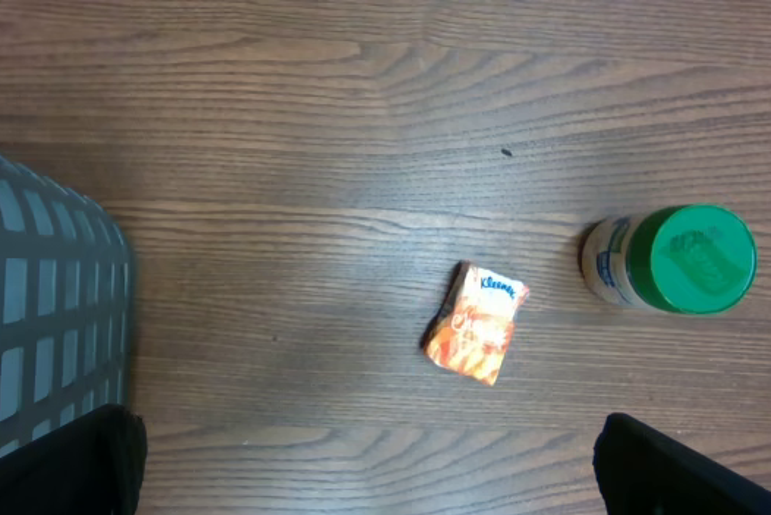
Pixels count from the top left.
Report the depth value at the orange tissue pack.
12.8 inches.
How far does the jar lie from the point of view of this shot?
10.9 inches.
To grasp the orange tissue pack, what opening width is needed?
2.0 inches.
Could you work out the distance between the orange tissue pack at 474,324 and the jar at 669,258?
4.8 inches.
In this image, is the jar narrower than 5 inches?
Yes.
How big is the orange tissue pack along its longest side?
2.9 inches.
